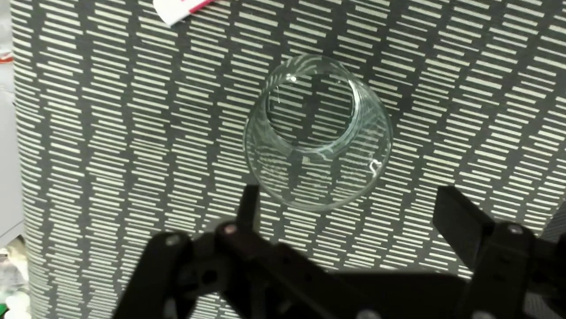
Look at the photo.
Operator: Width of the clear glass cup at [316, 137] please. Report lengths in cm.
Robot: 11.9 cm
